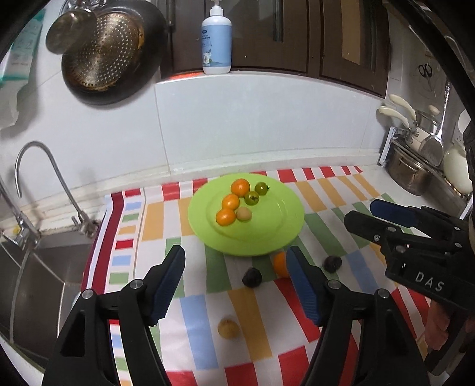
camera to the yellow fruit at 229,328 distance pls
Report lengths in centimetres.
17.8

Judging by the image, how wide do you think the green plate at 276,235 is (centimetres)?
21.7

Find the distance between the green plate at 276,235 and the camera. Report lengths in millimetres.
300

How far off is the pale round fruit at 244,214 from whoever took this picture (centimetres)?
32.2

